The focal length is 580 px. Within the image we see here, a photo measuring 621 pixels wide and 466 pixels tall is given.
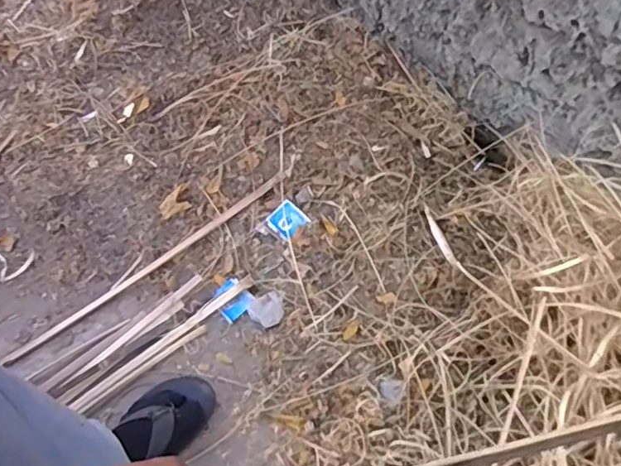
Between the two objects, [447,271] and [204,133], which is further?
[204,133]

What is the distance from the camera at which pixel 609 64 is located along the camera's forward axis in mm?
877

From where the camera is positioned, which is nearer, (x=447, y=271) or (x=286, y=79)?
(x=447, y=271)

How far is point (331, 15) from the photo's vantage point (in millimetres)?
1189

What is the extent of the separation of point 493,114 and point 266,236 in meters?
0.484

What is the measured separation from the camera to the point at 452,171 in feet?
3.408

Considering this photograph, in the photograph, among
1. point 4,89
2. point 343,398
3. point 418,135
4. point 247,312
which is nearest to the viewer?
point 343,398

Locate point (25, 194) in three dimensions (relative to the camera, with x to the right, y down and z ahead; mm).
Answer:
(-554, -74, 1104)

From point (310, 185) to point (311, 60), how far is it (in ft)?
0.942

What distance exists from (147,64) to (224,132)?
0.847 ft

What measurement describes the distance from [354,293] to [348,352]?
0.098 m

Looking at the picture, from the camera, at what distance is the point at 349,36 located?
3.873ft

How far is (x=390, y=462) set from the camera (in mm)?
819

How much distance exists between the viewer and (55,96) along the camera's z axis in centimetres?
118.8

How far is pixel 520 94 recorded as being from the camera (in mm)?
1034

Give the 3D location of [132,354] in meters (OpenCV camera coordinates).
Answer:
(-0.286, 0.195, 0.923)

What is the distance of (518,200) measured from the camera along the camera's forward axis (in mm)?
893

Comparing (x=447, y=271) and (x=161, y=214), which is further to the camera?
(x=161, y=214)

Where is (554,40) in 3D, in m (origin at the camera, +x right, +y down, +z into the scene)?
(0.381, -0.301, 0.917)

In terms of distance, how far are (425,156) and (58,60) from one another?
0.818 metres

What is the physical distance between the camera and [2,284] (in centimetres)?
100.2

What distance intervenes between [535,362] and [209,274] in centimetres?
53.4

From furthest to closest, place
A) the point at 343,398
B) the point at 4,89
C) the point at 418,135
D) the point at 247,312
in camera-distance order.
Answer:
the point at 4,89 → the point at 418,135 → the point at 247,312 → the point at 343,398
